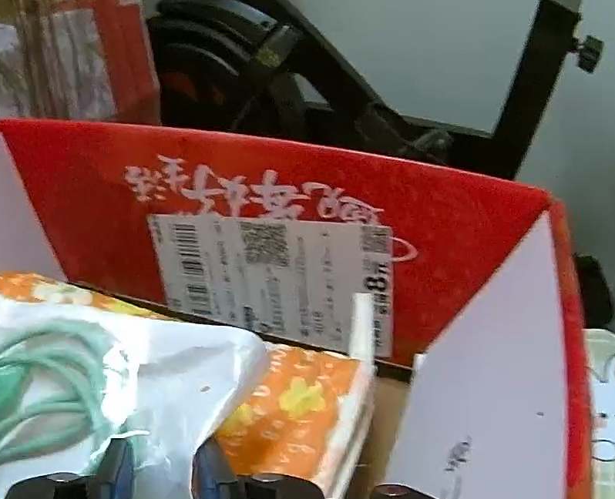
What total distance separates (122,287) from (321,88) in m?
0.69

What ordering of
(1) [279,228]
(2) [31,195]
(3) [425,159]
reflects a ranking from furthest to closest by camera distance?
1. (3) [425,159]
2. (2) [31,195]
3. (1) [279,228]

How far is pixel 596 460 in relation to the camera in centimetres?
27.7

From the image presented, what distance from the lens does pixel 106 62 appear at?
83.5 centimetres

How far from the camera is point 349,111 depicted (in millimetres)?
944

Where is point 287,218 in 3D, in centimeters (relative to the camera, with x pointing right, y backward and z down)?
(-0.9, -28.3, -1.5)

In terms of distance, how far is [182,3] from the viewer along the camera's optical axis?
94.1 centimetres

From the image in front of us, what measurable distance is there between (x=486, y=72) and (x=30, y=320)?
1.08 meters

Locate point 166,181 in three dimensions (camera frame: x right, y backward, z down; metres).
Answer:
(-0.072, -0.292, -0.036)

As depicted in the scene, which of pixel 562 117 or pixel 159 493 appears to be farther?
pixel 562 117

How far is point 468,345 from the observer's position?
0.25m

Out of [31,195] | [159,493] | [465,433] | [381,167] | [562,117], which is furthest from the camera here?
[562,117]

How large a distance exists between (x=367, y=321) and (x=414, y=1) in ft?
3.24

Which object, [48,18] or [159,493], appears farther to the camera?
[48,18]

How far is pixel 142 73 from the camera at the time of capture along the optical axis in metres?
0.91

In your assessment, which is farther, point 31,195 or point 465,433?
point 31,195

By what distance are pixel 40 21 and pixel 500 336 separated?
74.5cm

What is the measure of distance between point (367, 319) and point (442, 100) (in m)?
0.99

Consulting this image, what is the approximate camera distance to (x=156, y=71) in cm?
103.2

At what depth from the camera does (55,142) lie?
299mm

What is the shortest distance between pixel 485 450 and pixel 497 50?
1.02 metres

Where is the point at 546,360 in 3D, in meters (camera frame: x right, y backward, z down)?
(0.080, -0.175, 0.033)

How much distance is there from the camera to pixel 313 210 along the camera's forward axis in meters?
0.28
